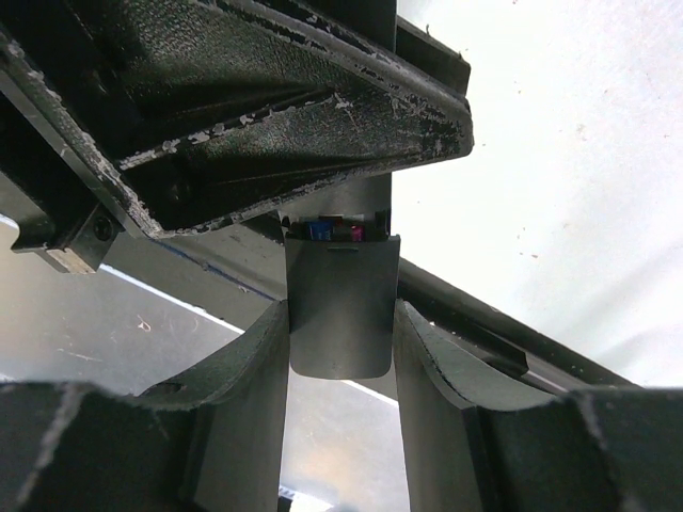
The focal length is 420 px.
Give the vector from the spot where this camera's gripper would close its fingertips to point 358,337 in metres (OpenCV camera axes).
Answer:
(0.005, 0.012, 0.001)

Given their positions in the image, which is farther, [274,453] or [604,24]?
[604,24]

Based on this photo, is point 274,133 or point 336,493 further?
point 336,493

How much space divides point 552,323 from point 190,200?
303mm

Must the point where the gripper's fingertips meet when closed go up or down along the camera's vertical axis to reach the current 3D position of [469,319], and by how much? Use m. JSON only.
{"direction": "down", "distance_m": 0.033}

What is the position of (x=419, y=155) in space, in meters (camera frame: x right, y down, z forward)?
(0.017, -0.024, 0.098)

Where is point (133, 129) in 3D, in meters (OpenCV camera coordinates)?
(-0.046, -0.028, 0.090)

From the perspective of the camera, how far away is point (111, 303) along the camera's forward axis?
410 mm

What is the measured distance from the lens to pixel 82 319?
17.35 inches

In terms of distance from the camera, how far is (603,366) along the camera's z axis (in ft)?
1.135

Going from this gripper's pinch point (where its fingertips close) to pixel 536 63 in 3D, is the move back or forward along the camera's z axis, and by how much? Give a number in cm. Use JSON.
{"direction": "forward", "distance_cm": 5.8}

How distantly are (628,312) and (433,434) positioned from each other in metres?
0.298

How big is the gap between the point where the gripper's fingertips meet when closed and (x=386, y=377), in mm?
267

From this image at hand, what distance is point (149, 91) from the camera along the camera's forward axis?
0.087 metres

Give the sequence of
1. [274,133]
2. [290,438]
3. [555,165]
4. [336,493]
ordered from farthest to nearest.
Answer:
[336,493]
[290,438]
[555,165]
[274,133]

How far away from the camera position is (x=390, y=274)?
141 mm

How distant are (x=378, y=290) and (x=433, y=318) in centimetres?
20.9

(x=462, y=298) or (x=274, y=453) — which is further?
(x=462, y=298)

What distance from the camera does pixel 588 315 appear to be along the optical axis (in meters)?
0.311

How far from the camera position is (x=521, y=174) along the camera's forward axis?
9.75 inches

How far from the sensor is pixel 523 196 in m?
0.257

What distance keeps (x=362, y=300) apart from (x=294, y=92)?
0.252ft

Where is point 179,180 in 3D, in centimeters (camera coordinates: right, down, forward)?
(-4.1, -1.9, 10.3)

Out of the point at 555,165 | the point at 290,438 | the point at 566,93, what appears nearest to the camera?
the point at 566,93

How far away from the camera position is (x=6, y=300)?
0.445 m

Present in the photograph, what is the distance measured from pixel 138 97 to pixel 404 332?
0.275ft

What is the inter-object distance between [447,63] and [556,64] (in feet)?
0.448
